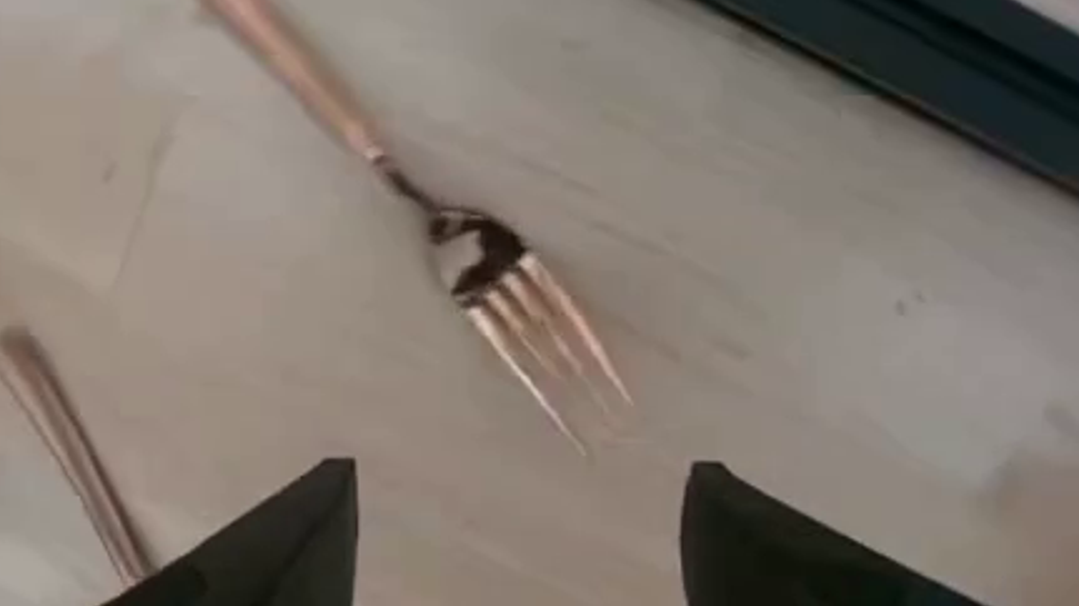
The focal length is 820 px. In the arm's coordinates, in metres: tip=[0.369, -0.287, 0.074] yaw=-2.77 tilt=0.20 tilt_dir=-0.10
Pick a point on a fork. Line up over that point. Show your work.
Fork: pixel (516, 304)
Where the gripper would land: (551, 344)
Error right in the image ≈ -0.008 m
Error up in the image ≈ 0.008 m
Image right, in the arm's axes = (cos(yaw), sin(yaw)) = (cos(-2.77), sin(-2.77)) = (-0.932, -0.363)
Image up, in the arm's axes = (-sin(yaw), cos(yaw)) = (0.363, -0.932)
Move = error right × image right + error up × image up = -0.008 × (-0.932, -0.363) + 0.008 × (0.363, -0.932) = (0.010, -0.005) m
Goal = tip + move = (0.369, -0.287) + (0.010, -0.005) = (0.379, -0.292) m
Distance to move = √(0.010² + (-0.005)²) = 0.011 m
Lined up to begin with (within 0.02 m)? 0.011 < 0.02, so yes
